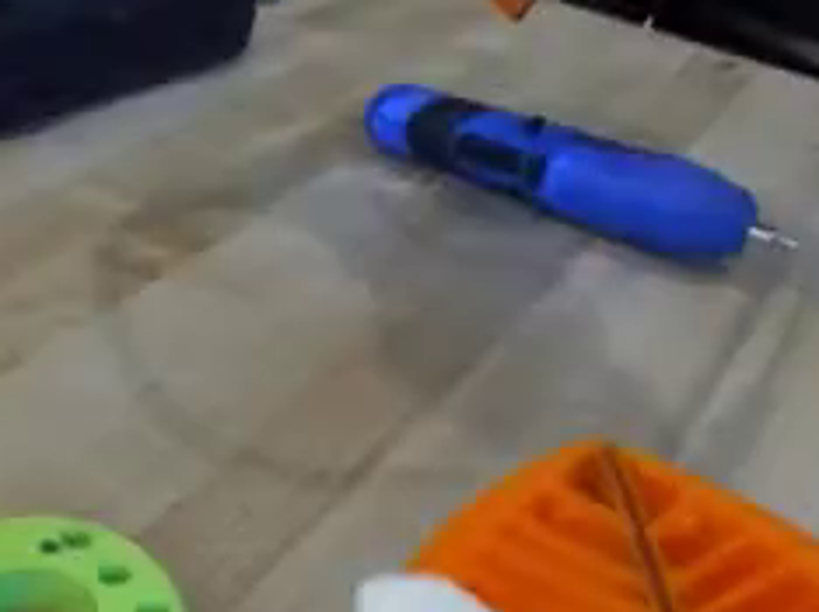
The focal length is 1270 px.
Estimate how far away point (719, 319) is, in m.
0.594
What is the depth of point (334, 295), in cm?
56.3
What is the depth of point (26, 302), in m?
0.524
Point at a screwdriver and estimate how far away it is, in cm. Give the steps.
Position in the image: (645, 197)
Edges: (368, 106), (793, 247)
Size in the image = sqrt((793 - 368)^2 + (247 - 106)^2) = 448 px
True size ≈ 23.4 cm
Depth = focal length * true size / size in the image = 1270 * 23.4 / 448 = 66.3 cm
